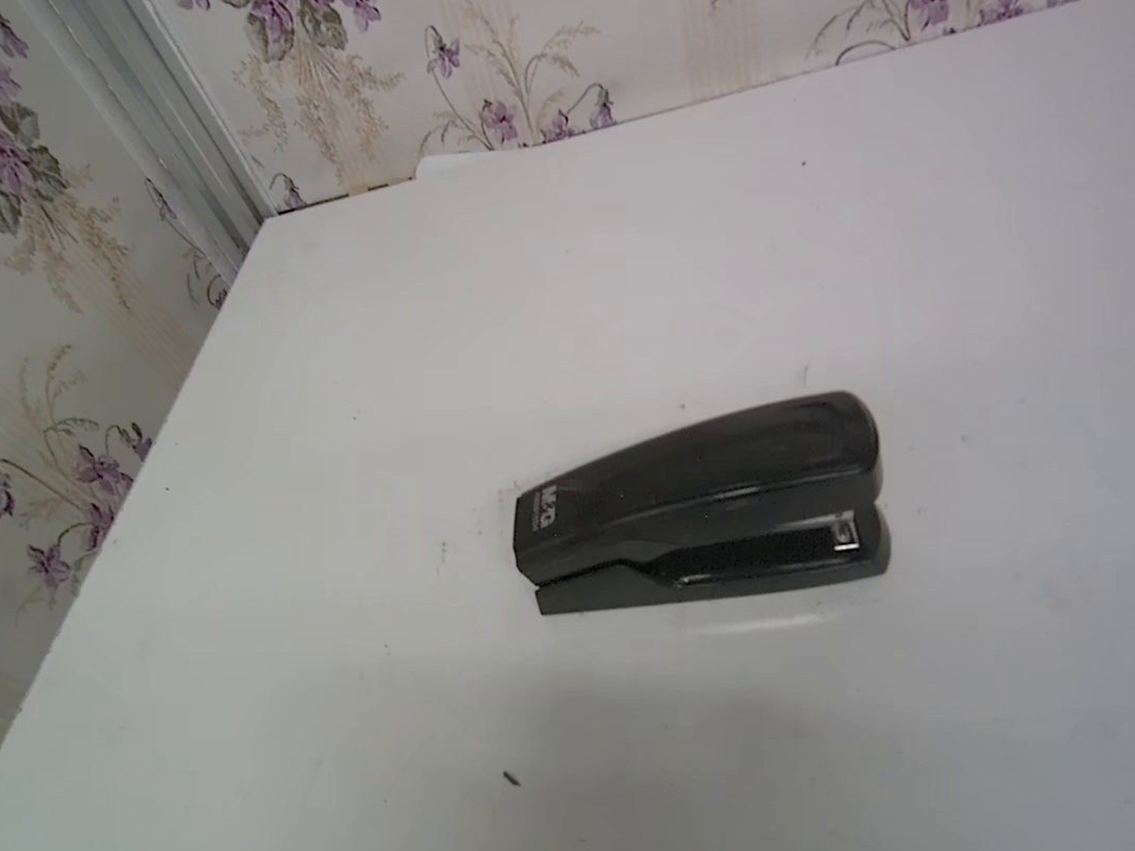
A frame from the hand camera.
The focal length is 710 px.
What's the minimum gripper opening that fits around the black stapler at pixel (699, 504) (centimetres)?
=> approx. 4.7 centimetres
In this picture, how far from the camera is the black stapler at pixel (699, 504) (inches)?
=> approx. 7.3 inches
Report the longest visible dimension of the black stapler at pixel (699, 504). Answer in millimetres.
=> approx. 100 millimetres
